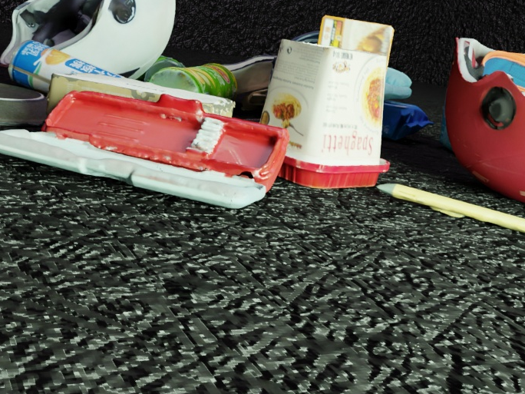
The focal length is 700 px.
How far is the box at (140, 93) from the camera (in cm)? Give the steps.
Edge pixels: (47, 96), (232, 100)
Actual size ≈ 17.8 cm
Apparent size = √((232 - 47)² + (100 - 96)²) = 185 px
Distance from the camera = focal length · actual size / apparent size = 700 · 17.8 / 185 = 67.4 cm
